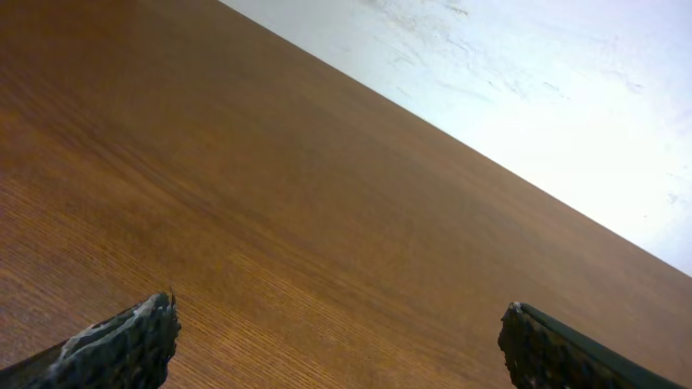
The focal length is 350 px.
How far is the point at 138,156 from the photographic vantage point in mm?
304

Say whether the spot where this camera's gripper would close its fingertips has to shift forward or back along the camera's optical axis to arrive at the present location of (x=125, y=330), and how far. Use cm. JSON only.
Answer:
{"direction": "back", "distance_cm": 2.1}

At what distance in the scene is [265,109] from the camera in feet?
1.433

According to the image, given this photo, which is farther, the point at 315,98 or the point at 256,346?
the point at 315,98

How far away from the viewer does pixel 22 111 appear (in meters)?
0.287

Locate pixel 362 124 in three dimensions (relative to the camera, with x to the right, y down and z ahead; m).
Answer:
(0.023, -0.102, 0.509)

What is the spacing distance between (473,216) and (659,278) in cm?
36.5

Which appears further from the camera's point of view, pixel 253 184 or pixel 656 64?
pixel 656 64

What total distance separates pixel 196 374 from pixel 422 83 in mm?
522

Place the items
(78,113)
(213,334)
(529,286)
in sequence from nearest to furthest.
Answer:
(213,334), (78,113), (529,286)

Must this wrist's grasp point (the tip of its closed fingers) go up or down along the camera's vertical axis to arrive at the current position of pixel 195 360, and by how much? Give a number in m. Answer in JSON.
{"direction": "down", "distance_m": 0.067}

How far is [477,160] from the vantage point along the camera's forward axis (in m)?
0.587

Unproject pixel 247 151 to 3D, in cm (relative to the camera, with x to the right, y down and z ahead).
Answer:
(-10.4, -4.5, 36.7)

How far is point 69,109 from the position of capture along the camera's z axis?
0.308 metres

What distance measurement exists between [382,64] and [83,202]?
0.474 meters

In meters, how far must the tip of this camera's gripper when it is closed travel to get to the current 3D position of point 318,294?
0.192

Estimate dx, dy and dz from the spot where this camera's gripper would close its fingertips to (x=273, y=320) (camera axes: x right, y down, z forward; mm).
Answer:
(-52, 56, 155)

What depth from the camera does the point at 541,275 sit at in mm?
429

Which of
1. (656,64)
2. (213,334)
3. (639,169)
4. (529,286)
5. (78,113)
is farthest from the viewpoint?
(639,169)

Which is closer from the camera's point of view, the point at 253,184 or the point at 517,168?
the point at 253,184

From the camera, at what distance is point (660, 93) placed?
0.488 m

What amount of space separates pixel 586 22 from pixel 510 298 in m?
0.390

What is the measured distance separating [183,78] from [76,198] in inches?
8.30

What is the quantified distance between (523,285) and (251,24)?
578 mm

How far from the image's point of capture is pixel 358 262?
0.322 metres

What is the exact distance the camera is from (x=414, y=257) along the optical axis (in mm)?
359

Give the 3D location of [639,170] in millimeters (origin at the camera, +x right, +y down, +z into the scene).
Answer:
(461, -39, 547)
